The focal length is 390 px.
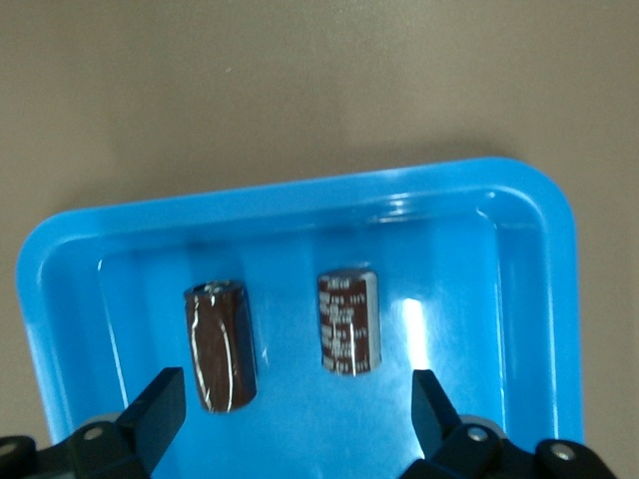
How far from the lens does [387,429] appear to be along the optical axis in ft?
0.708

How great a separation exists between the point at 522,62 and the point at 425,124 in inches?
2.12

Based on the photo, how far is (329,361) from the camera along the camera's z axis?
18.7 cm

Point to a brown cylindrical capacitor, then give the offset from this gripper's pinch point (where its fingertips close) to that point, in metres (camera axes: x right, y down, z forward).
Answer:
(346,321), offset (0.022, -0.026, 0.016)

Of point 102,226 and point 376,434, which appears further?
point 376,434

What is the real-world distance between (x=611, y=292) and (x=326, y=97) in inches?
6.97

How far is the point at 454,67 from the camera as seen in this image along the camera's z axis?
18.8 centimetres

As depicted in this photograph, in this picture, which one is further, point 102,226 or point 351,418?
point 351,418

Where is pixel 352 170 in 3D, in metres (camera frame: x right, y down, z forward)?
(0.016, -0.038, 0.199)

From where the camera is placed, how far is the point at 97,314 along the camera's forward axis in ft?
0.703

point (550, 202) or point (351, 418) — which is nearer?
point (550, 202)

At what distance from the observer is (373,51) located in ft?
0.625

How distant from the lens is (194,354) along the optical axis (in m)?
0.192

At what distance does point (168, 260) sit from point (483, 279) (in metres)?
0.169

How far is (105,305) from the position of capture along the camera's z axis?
0.714 feet

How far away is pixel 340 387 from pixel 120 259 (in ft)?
0.464

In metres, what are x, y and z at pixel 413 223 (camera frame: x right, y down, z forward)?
(0.047, -0.011, 0.199)

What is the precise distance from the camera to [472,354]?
8.11 inches
